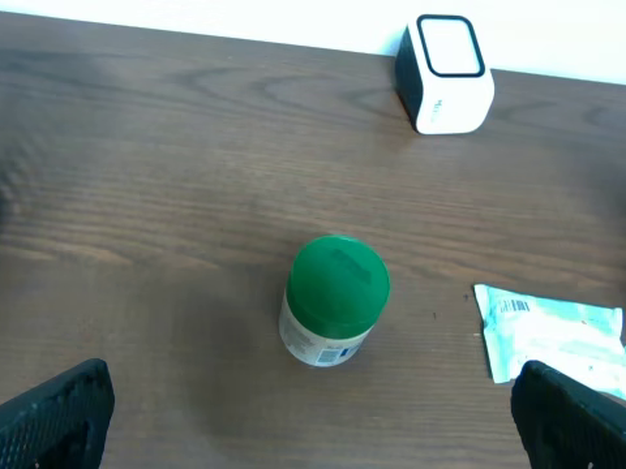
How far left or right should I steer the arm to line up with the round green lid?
Centering the tool tip on the round green lid calls for a sideways translation of 1.9cm right.
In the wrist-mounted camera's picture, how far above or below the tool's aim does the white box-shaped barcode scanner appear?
Measured in the wrist cam image, the white box-shaped barcode scanner's vertical distance from the end effector's aim line is 2.5cm up.
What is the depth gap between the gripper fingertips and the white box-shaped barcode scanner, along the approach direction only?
The gripper's remaining advance to be level with the white box-shaped barcode scanner is 41.7cm.
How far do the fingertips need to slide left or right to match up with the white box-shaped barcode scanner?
Taken left-right from the claw, the white box-shaped barcode scanner is located 14.5cm right.
